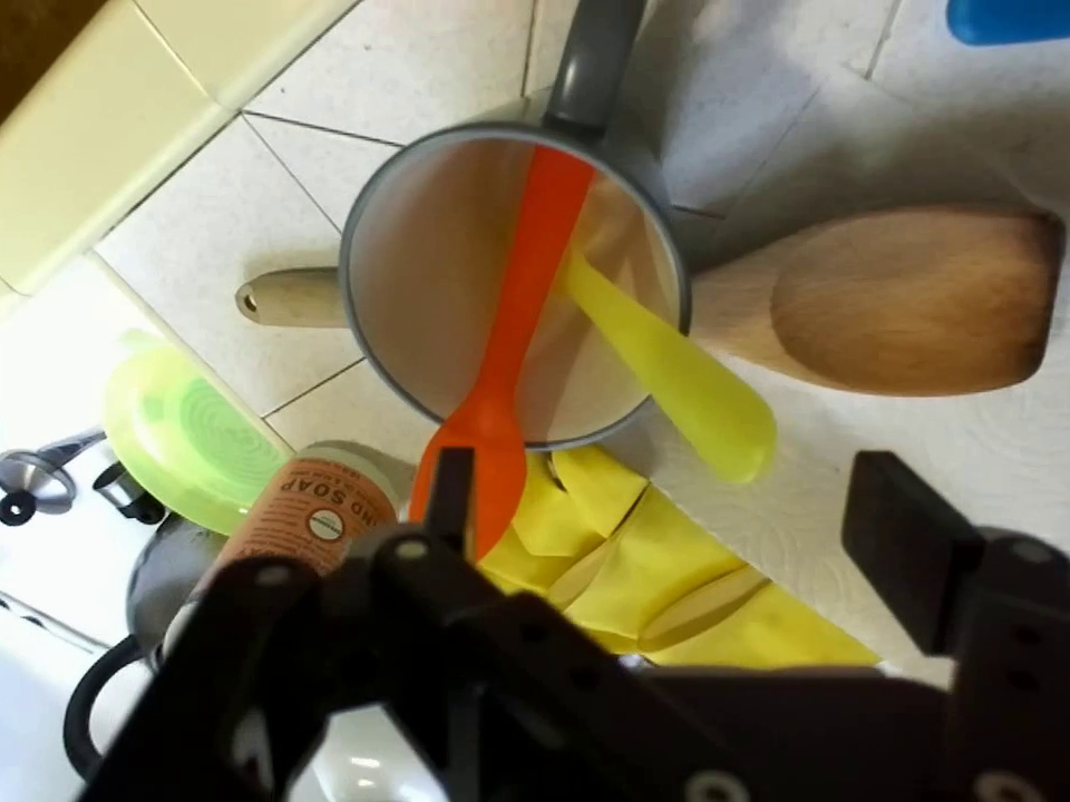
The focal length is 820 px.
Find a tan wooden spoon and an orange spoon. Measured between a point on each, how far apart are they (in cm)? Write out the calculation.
Tan wooden spoon: at (889, 304), depth ≈ 27.1 cm
Orange spoon: at (479, 427), depth ≈ 23.9 cm
Offset in the image plane ≈ 14.1 cm
Depth offset = 27.1 − 23.9 = 3.2 cm
Total distance = √(offset in the image plane² + depth offset²) = √(14.1² + 3.2²) = 14.5 cm
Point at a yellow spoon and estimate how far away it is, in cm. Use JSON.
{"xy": [717, 410], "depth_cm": 17.3}
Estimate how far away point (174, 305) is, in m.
0.38
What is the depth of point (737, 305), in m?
0.28
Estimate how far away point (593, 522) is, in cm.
32.1
